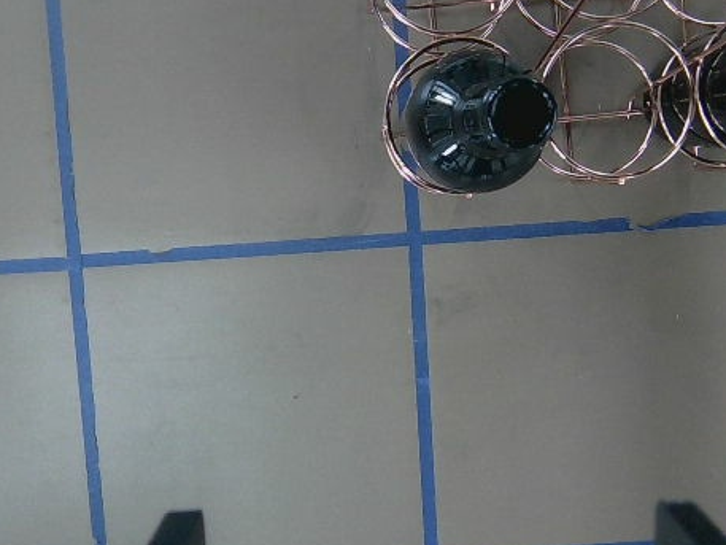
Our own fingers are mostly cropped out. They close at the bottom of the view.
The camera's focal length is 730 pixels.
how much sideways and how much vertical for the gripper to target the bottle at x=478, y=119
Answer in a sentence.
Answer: Adjust 1.1 in to the right and 3.8 in up.
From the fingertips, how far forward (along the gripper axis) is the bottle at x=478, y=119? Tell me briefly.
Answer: Estimated 5.1 in.
